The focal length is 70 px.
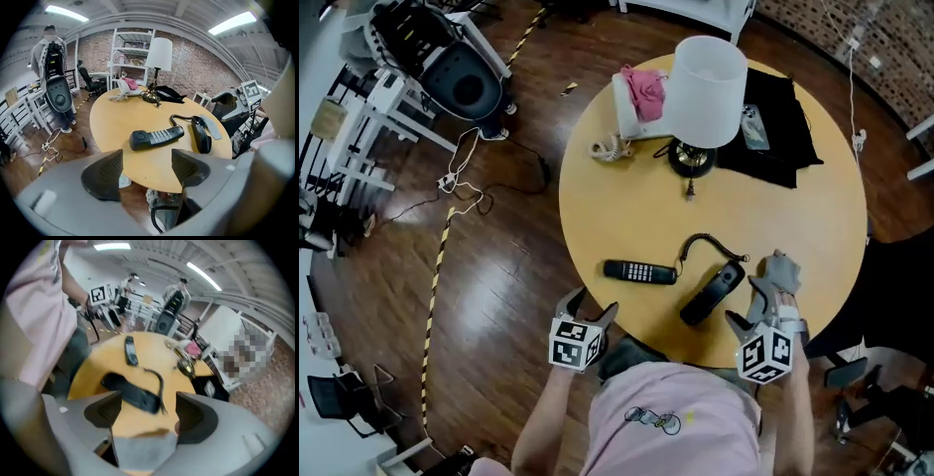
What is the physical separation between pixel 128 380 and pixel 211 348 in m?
2.207

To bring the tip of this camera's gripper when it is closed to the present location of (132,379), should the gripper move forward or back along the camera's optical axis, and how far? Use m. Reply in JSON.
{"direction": "forward", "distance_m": 0.129}

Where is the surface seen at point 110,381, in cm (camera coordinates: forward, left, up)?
(18.8, 11.1, -7.2)

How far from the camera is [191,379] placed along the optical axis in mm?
347

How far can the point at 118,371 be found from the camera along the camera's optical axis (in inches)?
9.21

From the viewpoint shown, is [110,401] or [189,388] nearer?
[110,401]

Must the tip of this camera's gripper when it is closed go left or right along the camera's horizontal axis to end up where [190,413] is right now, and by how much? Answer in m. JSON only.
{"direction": "right", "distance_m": 0.048}

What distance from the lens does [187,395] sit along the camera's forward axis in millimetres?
64

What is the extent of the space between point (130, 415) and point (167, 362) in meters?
0.292

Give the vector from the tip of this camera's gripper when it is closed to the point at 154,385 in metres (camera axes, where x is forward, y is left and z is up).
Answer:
(0.144, -0.034, -0.053)

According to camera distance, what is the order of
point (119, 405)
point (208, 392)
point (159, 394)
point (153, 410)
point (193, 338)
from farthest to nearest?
point (193, 338) → point (208, 392) → point (159, 394) → point (153, 410) → point (119, 405)

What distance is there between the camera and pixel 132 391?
200 millimetres

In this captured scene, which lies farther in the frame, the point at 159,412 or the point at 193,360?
the point at 193,360

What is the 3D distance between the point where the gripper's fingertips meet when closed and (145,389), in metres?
0.132

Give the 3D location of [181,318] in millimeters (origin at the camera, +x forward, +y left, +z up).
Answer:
(2970, -1647, 1913)

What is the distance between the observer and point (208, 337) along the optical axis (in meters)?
2.289

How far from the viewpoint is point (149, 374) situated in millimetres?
277

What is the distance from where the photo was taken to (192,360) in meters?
0.356

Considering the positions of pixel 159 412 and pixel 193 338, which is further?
pixel 193 338

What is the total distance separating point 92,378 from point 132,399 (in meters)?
0.142

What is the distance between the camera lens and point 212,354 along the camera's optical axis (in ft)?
5.222

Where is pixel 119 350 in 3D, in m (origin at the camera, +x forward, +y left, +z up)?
(0.296, 0.129, 0.031)

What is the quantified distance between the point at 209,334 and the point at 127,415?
3.562 m

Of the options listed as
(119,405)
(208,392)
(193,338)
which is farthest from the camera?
(193,338)

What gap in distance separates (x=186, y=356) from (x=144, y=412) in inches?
16.73

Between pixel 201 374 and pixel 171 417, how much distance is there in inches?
16.21

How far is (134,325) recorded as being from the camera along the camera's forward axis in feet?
7.592
